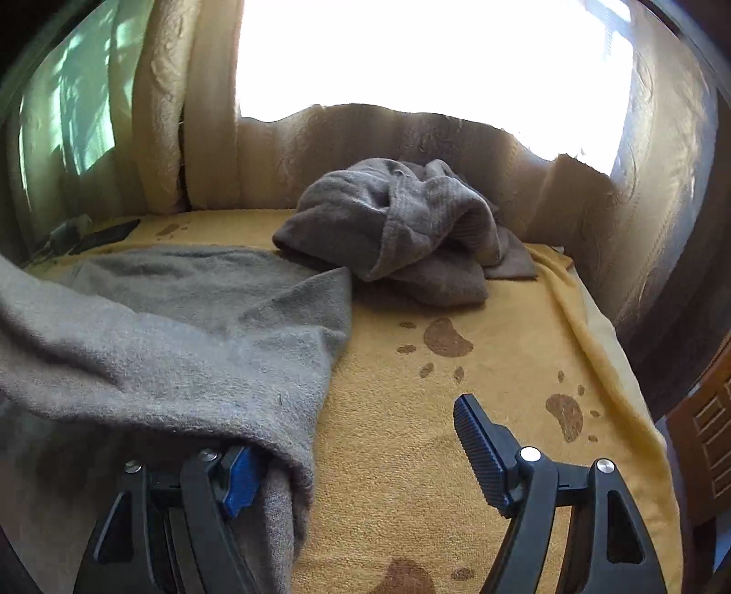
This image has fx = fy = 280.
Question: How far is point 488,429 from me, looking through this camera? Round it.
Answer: 8 centimeters.

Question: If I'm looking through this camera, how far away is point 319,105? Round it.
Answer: Approximately 29 centimeters.

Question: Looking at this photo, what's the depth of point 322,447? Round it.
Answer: Roughly 15 centimeters.

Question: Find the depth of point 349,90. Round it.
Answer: 27 centimeters from the camera.

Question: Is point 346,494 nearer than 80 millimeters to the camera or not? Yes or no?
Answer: No

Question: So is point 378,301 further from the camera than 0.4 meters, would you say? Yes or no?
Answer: No

